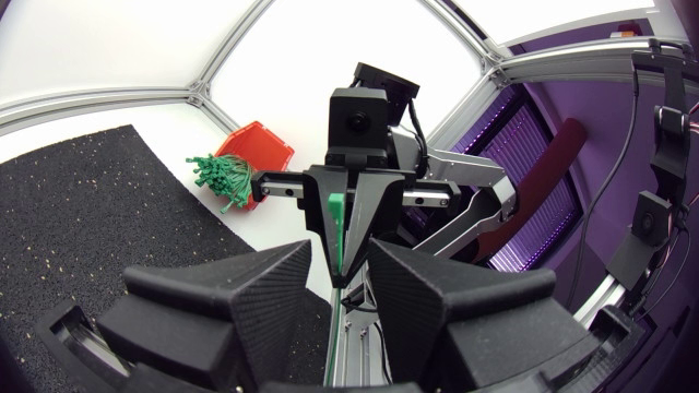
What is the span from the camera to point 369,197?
0.146 metres

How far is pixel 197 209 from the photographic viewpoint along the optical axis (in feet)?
1.328

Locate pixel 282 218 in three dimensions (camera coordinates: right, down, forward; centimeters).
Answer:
(-14.6, 10.5, 62.1)

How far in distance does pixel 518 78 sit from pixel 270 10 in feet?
2.677

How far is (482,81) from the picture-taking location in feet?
2.128

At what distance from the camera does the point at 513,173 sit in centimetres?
244.2

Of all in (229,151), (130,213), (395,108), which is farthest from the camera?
(229,151)

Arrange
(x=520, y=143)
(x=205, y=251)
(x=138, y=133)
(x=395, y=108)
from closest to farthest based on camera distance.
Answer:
(x=395, y=108), (x=205, y=251), (x=138, y=133), (x=520, y=143)

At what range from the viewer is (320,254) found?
0.606m

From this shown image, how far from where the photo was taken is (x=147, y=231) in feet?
0.931

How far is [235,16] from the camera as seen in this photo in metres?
0.621

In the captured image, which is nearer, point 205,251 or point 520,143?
point 205,251

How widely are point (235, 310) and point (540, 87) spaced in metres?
2.946

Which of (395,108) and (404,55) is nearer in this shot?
(395,108)

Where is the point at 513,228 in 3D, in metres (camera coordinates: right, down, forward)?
(1.663, 0.483, 1.901)

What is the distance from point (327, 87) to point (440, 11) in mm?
450

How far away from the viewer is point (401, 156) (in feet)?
0.859

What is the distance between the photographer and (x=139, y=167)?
1.141 ft

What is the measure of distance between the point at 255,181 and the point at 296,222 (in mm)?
487

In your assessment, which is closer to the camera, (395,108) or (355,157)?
(355,157)

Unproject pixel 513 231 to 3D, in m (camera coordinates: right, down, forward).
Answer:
(1.673, 0.517, 1.908)

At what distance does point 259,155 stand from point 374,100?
551 millimetres

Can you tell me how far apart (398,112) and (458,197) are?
10.3cm
